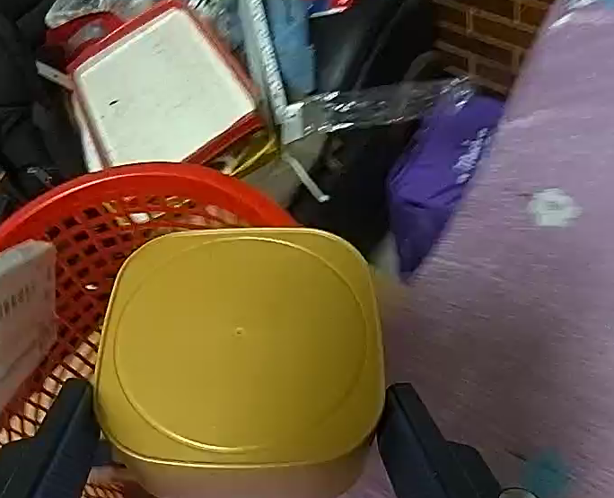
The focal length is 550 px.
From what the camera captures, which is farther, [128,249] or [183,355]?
[128,249]

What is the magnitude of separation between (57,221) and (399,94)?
1.905 feet

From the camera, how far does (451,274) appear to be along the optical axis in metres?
0.252

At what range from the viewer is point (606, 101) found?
300mm

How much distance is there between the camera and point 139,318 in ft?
0.390

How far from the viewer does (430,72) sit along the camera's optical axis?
100.2 cm

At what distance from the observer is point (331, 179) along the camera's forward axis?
0.781 metres

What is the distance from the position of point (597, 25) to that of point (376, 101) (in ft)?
1.398

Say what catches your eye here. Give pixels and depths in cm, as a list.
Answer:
- red basket [103,212]: 28.7 cm
- yellow tub [238,346]: 11.6 cm

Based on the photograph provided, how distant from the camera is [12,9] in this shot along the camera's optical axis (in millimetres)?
851

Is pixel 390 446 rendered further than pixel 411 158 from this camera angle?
No

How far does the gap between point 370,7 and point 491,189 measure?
668mm

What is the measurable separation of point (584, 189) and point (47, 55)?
86.6 cm

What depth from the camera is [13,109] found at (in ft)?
2.102

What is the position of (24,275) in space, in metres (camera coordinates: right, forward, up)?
(-0.108, 0.192, -0.011)

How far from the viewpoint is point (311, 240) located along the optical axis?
5.26 inches

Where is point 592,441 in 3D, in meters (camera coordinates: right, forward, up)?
(0.117, 0.191, -0.076)
